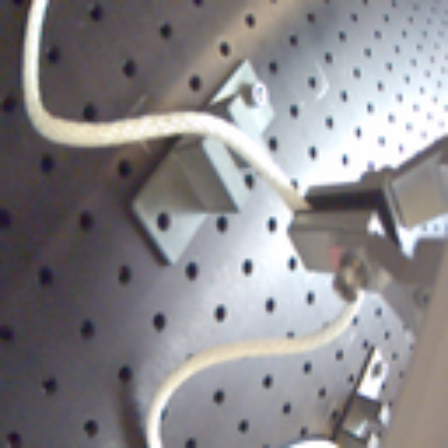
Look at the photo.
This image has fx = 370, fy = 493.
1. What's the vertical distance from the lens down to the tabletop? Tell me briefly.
The lens's height over the tabletop is 15.3 cm.
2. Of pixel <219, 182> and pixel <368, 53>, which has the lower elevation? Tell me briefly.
The one that's lower is pixel <368, 53>.
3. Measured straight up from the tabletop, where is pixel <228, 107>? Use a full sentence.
Relative to the tabletop, the height of pixel <228, 107> is 2.7 cm.
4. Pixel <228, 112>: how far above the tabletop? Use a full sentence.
Relative to the tabletop, the height of pixel <228, 112> is 2.7 cm.
